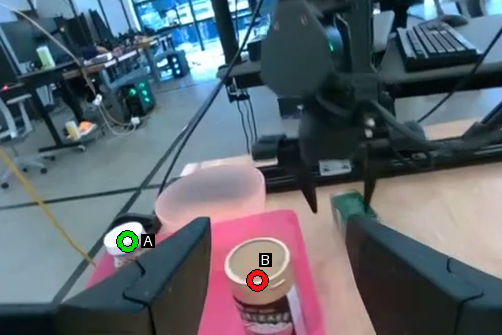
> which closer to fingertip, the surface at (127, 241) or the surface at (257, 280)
the surface at (257, 280)
